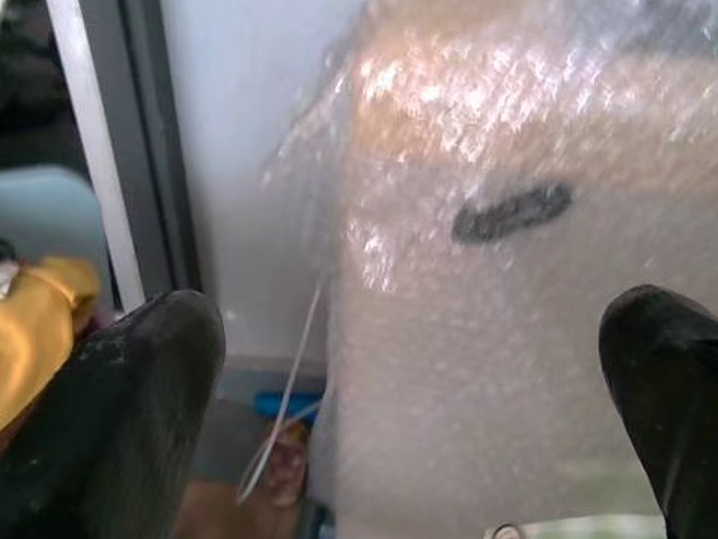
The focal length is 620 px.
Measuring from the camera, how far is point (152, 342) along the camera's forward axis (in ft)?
0.250

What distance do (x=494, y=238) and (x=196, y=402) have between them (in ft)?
0.681

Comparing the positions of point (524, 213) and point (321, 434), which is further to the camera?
point (321, 434)

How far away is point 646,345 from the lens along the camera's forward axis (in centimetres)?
8.6

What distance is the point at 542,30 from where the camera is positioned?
0.250m

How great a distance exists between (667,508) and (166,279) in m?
0.967

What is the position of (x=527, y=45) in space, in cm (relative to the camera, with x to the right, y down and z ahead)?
(6.9, -9.1, 25.0)

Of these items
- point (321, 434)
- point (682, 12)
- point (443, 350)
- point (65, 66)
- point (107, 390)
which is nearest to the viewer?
point (107, 390)

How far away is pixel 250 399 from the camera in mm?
1134

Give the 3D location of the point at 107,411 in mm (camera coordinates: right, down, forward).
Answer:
(-26, 15, 63)

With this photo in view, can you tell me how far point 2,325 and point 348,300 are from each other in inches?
8.19

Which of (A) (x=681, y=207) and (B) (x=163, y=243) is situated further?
(B) (x=163, y=243)

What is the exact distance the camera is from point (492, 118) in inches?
10.15

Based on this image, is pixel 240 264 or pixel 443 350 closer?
pixel 443 350

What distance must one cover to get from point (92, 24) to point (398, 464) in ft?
2.258

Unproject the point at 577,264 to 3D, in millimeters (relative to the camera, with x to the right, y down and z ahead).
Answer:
(99, -2, 274)

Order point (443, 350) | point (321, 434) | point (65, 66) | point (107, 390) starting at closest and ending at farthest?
point (107, 390), point (443, 350), point (321, 434), point (65, 66)

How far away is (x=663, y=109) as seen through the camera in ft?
0.793

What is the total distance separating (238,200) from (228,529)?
1.682ft

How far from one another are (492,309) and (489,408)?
0.195 ft

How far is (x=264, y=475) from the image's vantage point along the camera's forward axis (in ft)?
3.354

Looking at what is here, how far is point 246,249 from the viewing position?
3.266ft

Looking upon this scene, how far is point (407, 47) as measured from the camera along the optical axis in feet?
0.858
